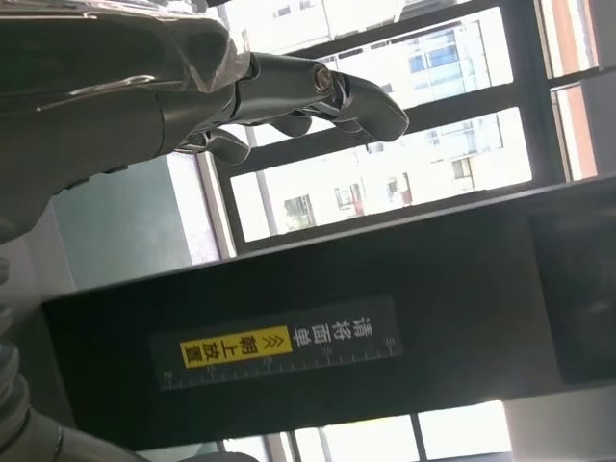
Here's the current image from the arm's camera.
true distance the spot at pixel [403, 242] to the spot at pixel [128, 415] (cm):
28.8
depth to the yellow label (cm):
34.6
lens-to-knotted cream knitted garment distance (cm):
Not in this picture.
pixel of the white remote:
White remote not found.
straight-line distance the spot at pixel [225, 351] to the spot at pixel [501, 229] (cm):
23.9
